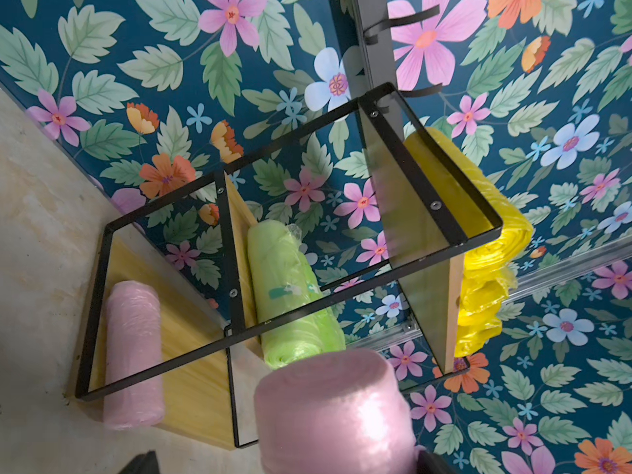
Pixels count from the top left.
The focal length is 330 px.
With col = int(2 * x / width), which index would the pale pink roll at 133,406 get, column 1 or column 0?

Column 0.

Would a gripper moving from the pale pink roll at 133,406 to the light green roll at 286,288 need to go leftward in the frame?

No.

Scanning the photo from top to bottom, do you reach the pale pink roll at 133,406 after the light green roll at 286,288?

Yes.

